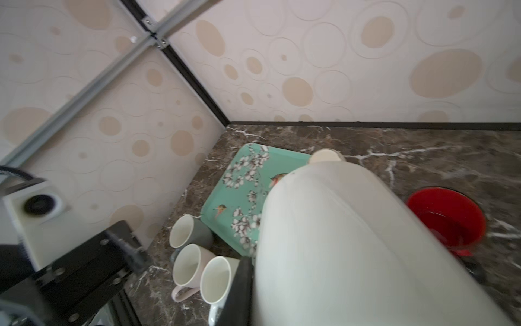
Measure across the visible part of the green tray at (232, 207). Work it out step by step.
Physical size: about 31.0 cm
Opposite edges: (223, 240), (275, 147)
Apparent size = sqrt((275 - 223)^2 + (240 - 147)^2) = 107 px
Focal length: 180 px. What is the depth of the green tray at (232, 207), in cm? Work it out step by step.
Depth = focal length * physical size / apparent size = 180 * 31.0 / 107 = 52.1 cm
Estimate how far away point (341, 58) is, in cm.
43.8
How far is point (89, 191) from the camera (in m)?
0.58
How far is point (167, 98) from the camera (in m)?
0.72
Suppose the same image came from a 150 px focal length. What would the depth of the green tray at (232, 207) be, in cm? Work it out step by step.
Depth = focal length * physical size / apparent size = 150 * 31.0 / 107 = 43.5 cm
